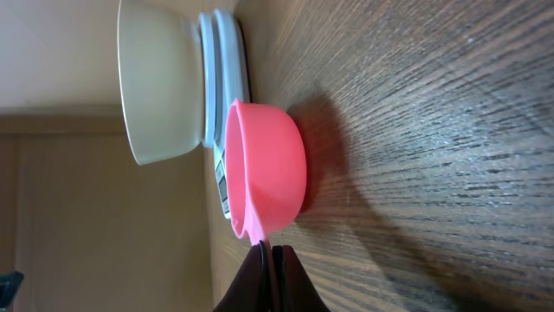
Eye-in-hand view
<question>Depth to the spot at x=141, y=275, please. [meters] No need to be exact. Reply in plain English.</question>
<answer>0.93 m from the camera.</answer>
<question>I need to know: is the spot at x=106, y=290 over 0.6 m from the camera? Reply YES or NO.</question>
<answer>YES</answer>
<question>what is distance of the spot at x=399, y=192 to the camera
[meters] No need to be exact. Reply in plain English.</question>
<answer>Maybe 0.08 m.</answer>
<question>Distance from the spot at x=281, y=257 to the spot at x=399, y=192 in meters? No need to be exact. Reply in plain English.</question>
<answer>Estimated: 0.04 m.</answer>
<question>Along the viewing direction, how far away is the spot at x=281, y=257 in meters? No need to be exact. Reply in plain English.</question>
<answer>Approximately 0.08 m.</answer>
<question>At what distance from the camera does the spot at x=424, y=277 appear in meters? No need to be exact. Reply in plain English.</question>
<answer>Somewhere near 0.07 m.</answer>
<question>What depth does the camera see the spot at x=26, y=61 at in meters? No need to be exact. Reply in plain English.</question>
<answer>Looks like 0.73 m.</answer>
<question>From this vantage point, how far off is the spot at x=23, y=158 in meters? No need to be exact. Reply in plain English.</question>
<answer>The spot at x=23, y=158 sits about 0.93 m away.</answer>
